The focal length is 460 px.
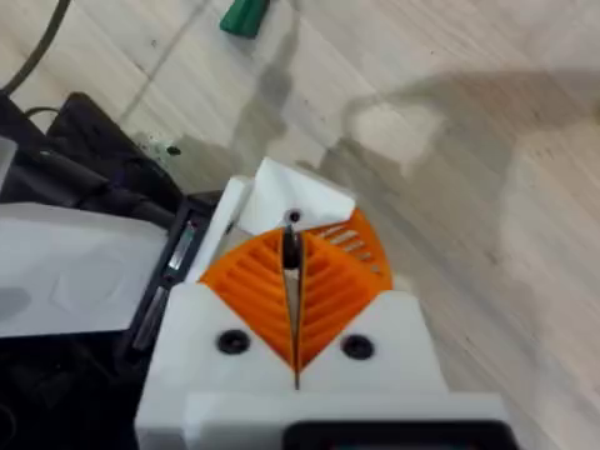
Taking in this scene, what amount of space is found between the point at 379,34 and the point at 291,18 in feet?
0.240

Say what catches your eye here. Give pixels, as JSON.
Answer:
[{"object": "thin dark screw", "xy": [290, 248]}]

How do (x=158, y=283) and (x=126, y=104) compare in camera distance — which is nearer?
(x=158, y=283)

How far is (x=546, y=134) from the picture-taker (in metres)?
0.344

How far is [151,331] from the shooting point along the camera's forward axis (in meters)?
0.242

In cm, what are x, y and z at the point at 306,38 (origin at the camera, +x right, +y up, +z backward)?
(0.5, 15.4, -37.3)

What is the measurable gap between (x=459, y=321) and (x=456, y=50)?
22.3 centimetres

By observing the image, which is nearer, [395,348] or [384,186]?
[395,348]

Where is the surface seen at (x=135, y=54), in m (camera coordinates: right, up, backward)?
(-0.153, 0.159, -0.418)

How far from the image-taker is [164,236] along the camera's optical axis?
0.762 ft

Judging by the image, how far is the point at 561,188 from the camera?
13.83 inches

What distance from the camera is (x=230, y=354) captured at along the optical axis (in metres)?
0.114

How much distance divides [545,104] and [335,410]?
1.070ft

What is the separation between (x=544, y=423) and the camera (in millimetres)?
405

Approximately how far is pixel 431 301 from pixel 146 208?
0.260m

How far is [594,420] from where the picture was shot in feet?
1.287

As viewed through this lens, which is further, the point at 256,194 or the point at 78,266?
the point at 256,194

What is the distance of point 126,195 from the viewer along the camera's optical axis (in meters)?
0.258
